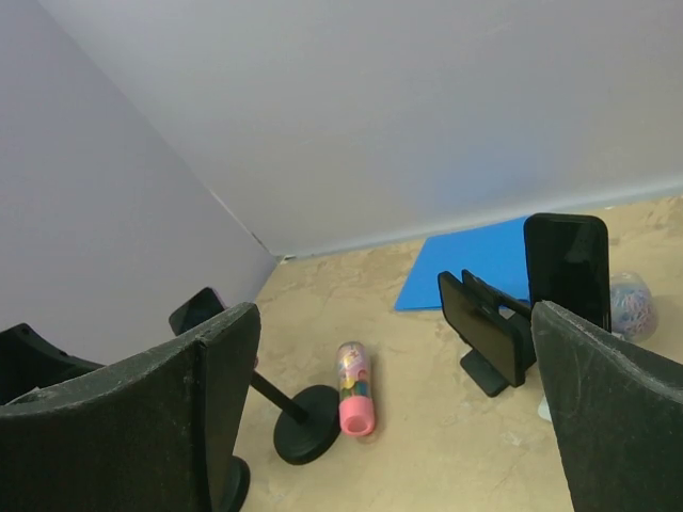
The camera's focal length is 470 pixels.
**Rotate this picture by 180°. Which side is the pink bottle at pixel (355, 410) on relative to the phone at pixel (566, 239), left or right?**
right

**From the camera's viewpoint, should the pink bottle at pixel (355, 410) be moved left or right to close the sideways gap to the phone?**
right

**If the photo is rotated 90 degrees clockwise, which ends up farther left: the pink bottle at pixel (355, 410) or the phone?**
the pink bottle

